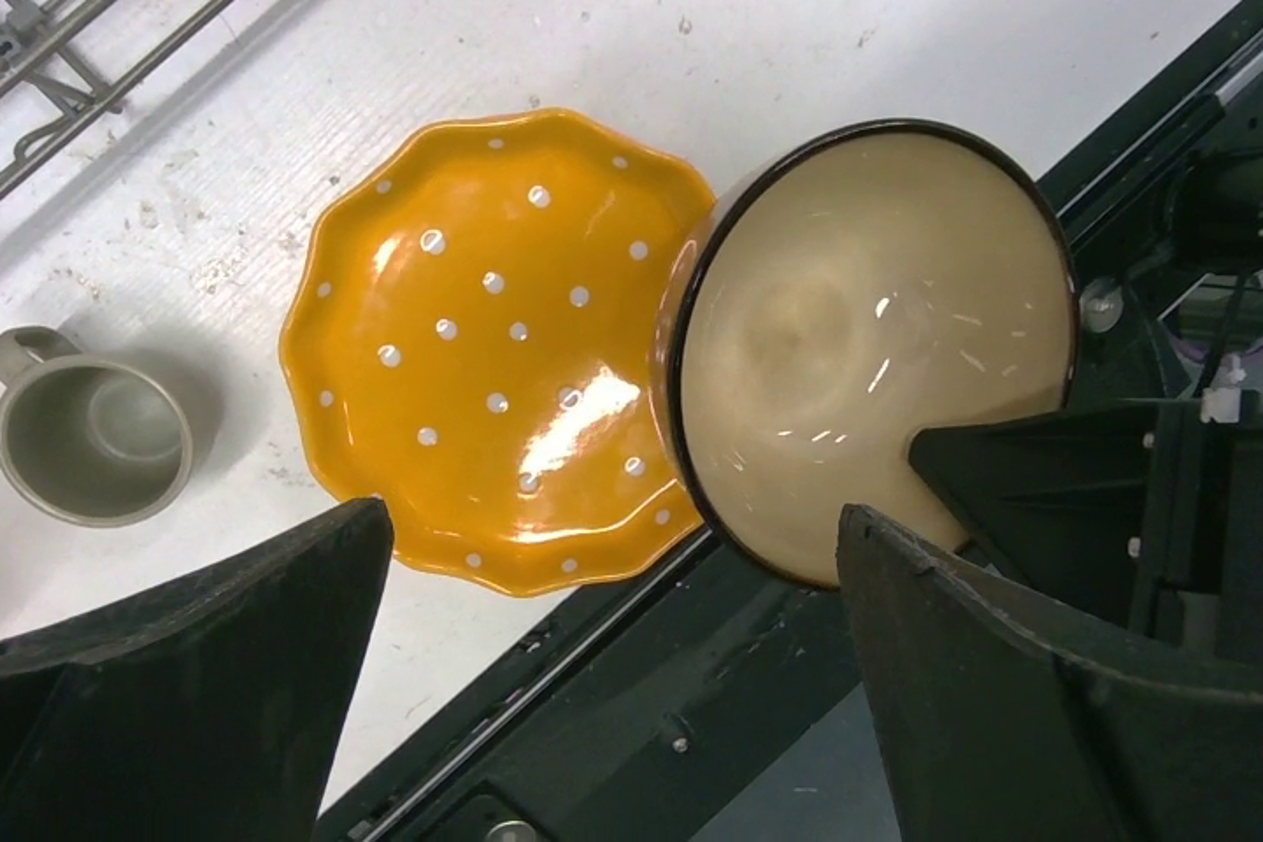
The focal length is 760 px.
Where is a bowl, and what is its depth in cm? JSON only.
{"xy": [844, 334], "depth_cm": 25.9}
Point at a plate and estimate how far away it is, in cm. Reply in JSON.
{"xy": [478, 351], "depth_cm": 31.1}
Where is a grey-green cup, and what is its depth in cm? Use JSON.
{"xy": [92, 430], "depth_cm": 31.7}
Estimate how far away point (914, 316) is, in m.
0.248
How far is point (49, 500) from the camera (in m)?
0.284
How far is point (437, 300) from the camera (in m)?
0.303
